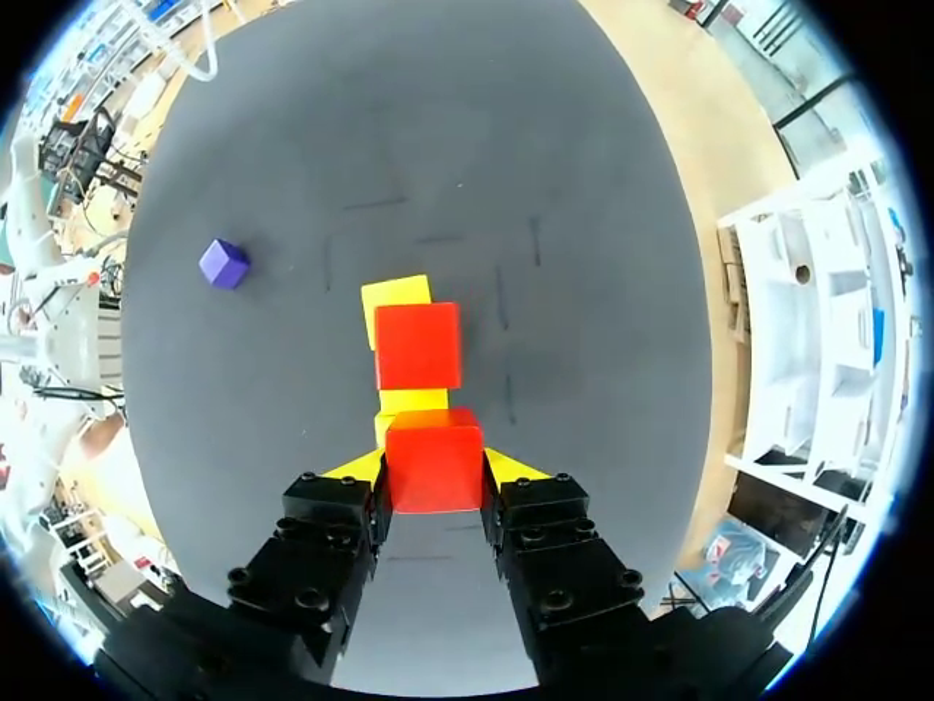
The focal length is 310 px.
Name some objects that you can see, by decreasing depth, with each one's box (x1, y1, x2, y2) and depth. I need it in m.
1. purple cube: [200, 238, 250, 289], 0.195 m
2. yellow cube: [360, 275, 432, 350], 0.137 m
3. yellow cube: [379, 388, 448, 415], 0.135 m
4. yellow cube: [374, 412, 395, 448], 0.134 m

